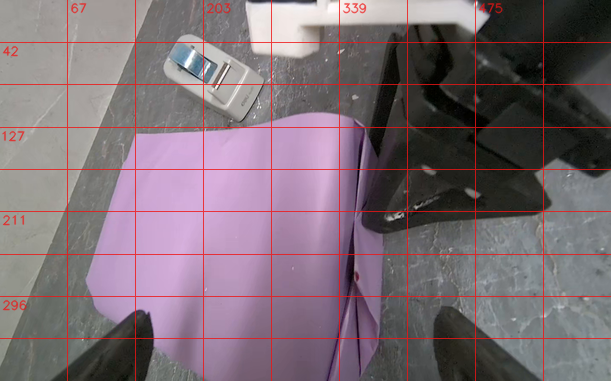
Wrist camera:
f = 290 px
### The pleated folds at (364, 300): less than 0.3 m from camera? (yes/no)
yes

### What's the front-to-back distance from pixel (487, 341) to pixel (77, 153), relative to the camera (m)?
0.405

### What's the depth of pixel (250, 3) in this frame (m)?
0.109

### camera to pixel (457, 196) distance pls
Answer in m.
0.136

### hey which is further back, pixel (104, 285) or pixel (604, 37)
pixel (104, 285)

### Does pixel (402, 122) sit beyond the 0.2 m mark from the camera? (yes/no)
no

